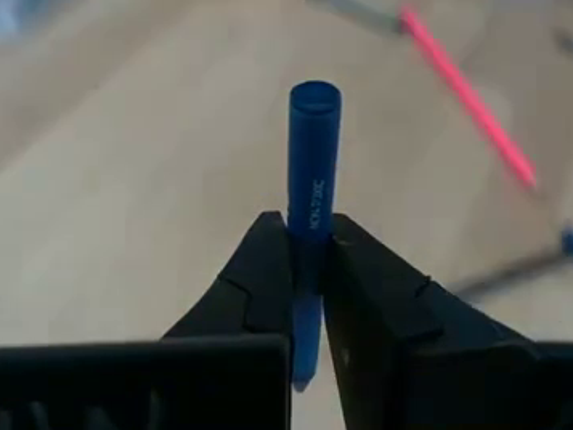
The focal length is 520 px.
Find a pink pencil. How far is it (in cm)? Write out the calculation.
Pixel: (430, 45)
Opposite edges: (401, 10), (536, 185)
Span in the image = √((536 − 401)² + (185 − 10)²) = 221 px
Physical span ≈ 16.2 cm
Distance = focal length × physical span ÷ span in the image = 520 × 16.2 ÷ 221 = 38.1 cm
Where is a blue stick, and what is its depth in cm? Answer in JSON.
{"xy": [315, 100], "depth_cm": 8.3}
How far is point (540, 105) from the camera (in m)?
0.366
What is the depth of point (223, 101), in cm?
33.3
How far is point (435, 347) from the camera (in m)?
0.057
